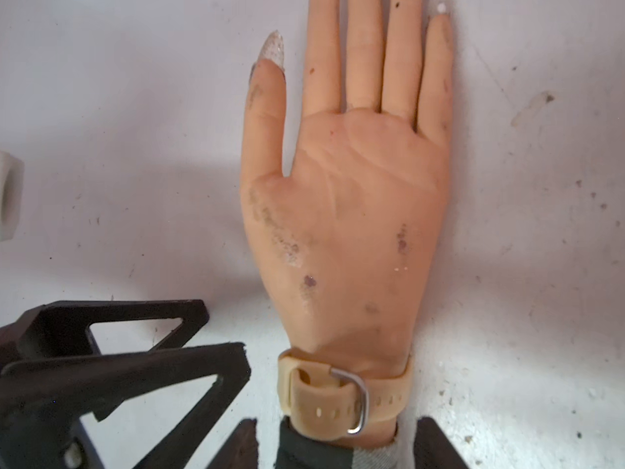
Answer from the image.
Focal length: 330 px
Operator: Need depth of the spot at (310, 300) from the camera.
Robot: 12.7 centimetres
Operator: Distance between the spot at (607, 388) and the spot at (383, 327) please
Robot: 8.7 centimetres
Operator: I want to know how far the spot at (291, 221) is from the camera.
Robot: 13.1 centimetres
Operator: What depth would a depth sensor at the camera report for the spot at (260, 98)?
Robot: 14.0 centimetres
